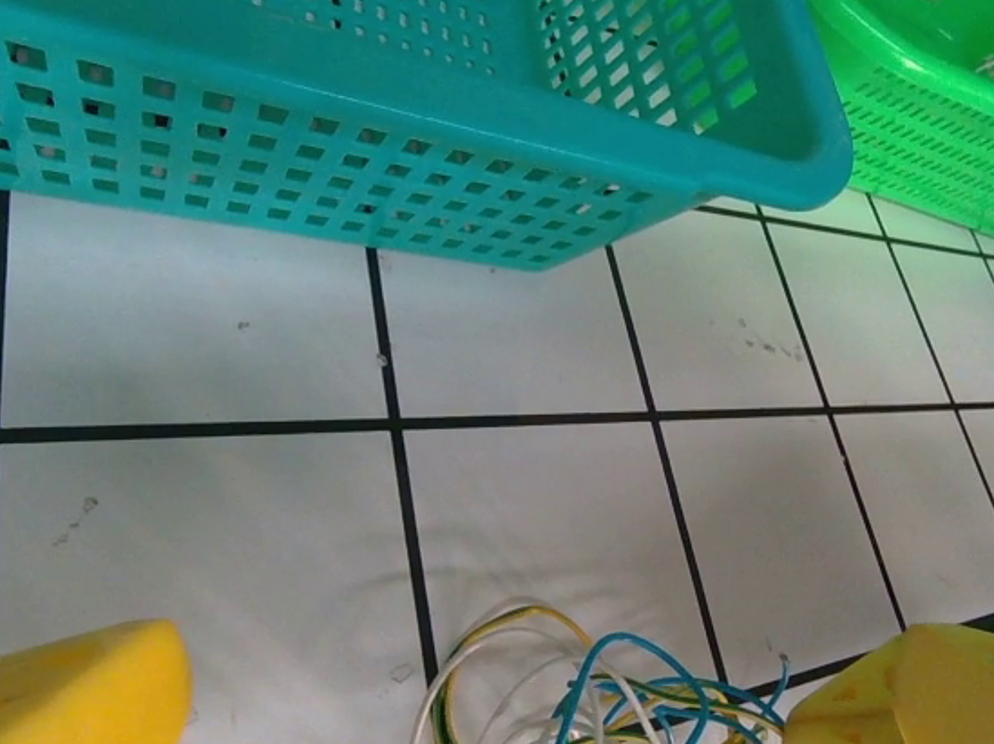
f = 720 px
Input: If the image is split into two equal columns numbered 0 and 1 from the right, which holds the green basket @ (964, 85), column 1 or column 0?
Output: column 0
Input: Splitting the photo down the middle, which half would be wrong to throw away if the part of the green basket @ (964, 85) is needed, right or left?
Output: right
